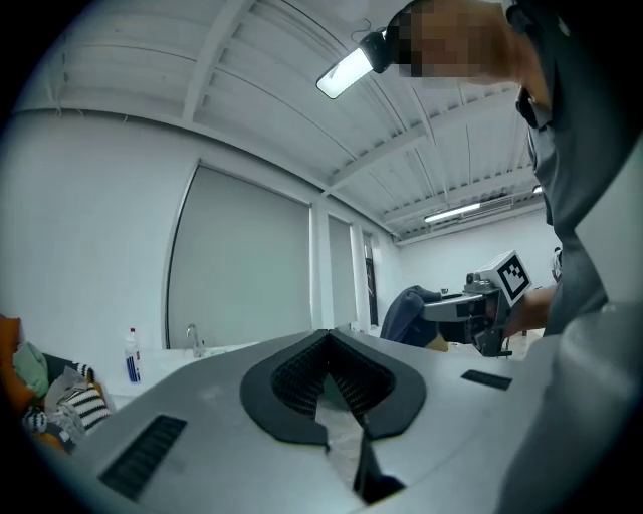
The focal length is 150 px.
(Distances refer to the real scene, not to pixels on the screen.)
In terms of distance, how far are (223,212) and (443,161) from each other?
9.654ft

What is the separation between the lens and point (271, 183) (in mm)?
1734

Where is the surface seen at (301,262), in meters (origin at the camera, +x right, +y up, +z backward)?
(-0.290, -0.077, -1.956)

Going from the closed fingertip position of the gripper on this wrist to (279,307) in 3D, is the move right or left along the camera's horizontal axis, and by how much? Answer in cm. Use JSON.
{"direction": "left", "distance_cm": 49.6}

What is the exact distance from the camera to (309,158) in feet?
5.779

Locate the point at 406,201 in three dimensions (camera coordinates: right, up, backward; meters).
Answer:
(1.671, 1.130, -2.760)

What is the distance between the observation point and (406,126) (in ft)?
4.161

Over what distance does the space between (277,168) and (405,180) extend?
1975 mm

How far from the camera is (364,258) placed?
2771 mm

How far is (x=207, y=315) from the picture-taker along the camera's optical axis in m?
1.063

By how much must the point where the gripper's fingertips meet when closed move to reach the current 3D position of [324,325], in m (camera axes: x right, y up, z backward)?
(-0.009, -0.790, -1.637)

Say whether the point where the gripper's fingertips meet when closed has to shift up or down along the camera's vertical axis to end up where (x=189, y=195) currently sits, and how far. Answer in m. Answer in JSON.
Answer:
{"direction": "up", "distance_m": 0.646}

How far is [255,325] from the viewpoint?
1.349m

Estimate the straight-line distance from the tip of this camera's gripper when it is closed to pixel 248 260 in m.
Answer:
1.553

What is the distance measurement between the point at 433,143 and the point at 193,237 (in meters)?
2.603

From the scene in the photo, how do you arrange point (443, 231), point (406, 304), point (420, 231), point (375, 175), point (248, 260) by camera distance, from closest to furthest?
point (406, 304) < point (248, 260) < point (375, 175) < point (443, 231) < point (420, 231)

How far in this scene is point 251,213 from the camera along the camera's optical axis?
5.177 feet

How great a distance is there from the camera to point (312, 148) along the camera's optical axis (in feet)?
5.280

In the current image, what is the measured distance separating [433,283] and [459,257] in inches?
37.08

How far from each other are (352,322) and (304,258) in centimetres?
135.1

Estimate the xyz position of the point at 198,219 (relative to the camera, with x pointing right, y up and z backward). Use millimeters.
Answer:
(-1176, 351, -1159)

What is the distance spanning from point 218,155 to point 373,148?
1791 millimetres

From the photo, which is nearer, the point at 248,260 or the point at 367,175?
the point at 248,260

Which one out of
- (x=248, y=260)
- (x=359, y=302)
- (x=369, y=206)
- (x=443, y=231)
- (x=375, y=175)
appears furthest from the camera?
(x=443, y=231)

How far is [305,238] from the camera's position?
2.094m

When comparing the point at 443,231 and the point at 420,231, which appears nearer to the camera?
the point at 443,231

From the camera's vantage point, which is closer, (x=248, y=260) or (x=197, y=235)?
(x=197, y=235)
